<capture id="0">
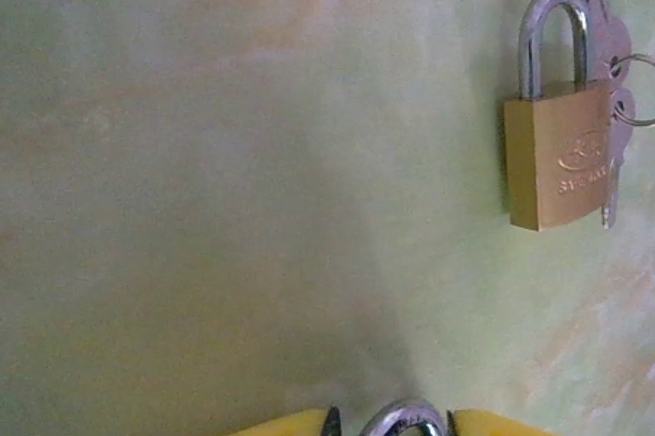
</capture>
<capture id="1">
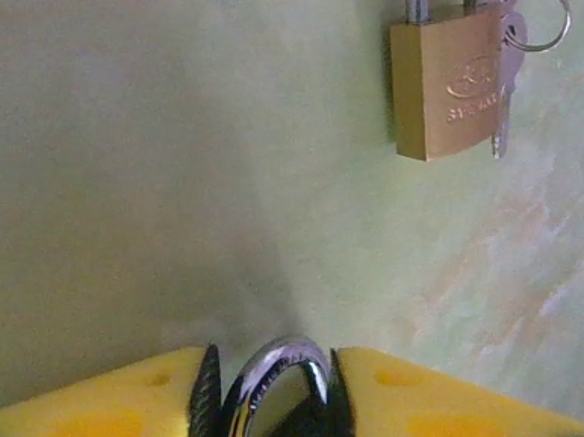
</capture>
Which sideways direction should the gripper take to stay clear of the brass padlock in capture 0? Left.
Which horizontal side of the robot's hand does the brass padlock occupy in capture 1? Right.
